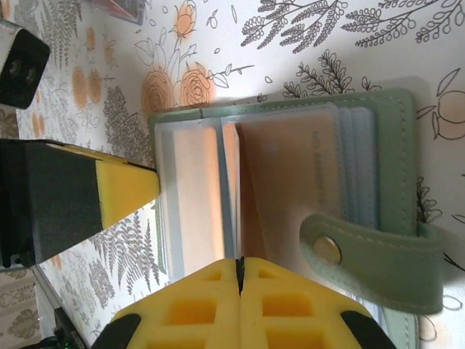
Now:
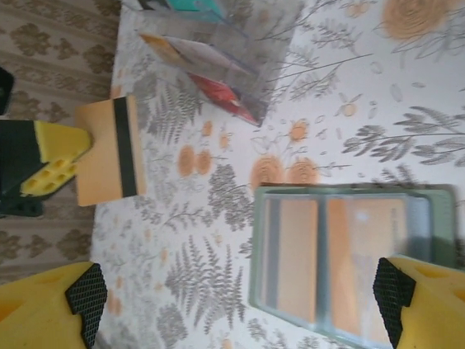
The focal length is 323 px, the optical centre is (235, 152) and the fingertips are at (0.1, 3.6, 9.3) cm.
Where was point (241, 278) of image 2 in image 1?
[150, 233]
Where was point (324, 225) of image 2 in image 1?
[225, 162]
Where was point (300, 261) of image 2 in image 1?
[202, 216]
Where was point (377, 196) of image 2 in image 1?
[291, 113]
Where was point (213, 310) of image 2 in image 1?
[132, 269]
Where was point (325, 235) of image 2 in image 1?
[226, 180]
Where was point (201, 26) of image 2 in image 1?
out of view
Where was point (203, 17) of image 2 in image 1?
out of view
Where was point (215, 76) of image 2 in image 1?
out of view
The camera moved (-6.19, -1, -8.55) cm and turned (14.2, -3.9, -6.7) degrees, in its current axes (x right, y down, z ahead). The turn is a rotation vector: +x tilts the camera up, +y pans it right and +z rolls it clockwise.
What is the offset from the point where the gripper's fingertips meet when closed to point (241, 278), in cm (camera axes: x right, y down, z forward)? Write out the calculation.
In image 1: (150, 233)
Lens distortion: small
Corrected for the turn = (150, 233) rotated by (-14.2, 3.9, 6.7) degrees = (152, 313)
Parallax in x = 152 - 241 = -89 px
Pixels from centre = 152 - 235 = -83 px
Depth = (focal length * move right - pixels from centre * move ahead) / parallax = (323 * (-6.19) - (-83) * (-8.55)) / (-89) = (-1999.37 - 709.65) / (-89) = -2709.02 / (-89) = 30.4 cm
Right of the camera = (x - centre x) * depth / focal length = (241 - 235) * 30.4 / 323 = 0.6 cm
Down from the camera = (y - centre y) * depth / focal length = (278 - 152) * 30.4 / 323 = 11.9 cm
From the fingertips = (right, down, depth) - fingertips = (0.6, 11.9, 30.4) - (0.1, 3.6, 9.3) = (0.5, 8.3, 21.1) cm
Would closing now pinch that exact spot? no
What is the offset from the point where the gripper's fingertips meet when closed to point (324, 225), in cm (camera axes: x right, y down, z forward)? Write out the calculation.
In image 1: (225, 162)
Lens distortion: small
Corrected for the turn = (225, 162) rotated by (-14.2, 3.9, 6.7) degrees = (241, 244)
Parallax in x = 241 - 324 = -83 px
Pixels from centre = 241 - 235 = 6 px
Depth = (focal length * move right - pixels from centre * move ahead) / parallax = (323 * (-6.19) - 6 * (-8.55)) / (-83) = (-1999.37 - (-51.3)) / (-83) = -1948.07 / (-83) = 23.5 cm
Right of the camera = (x - centre x) * depth / focal length = (324 - 235) * 23.5 / 323 = 6.5 cm
Down from the camera = (y - centre y) * depth / focal length = (225 - 152) * 23.5 / 323 = 5.3 cm
From the fingertips = (right, down, depth) - fingertips = (6.5, 5.3, 23.5) - (0.1, 3.6, 9.3) = (6.4, 1.7, 14.2) cm
Would closing now pinch that exact spot? no
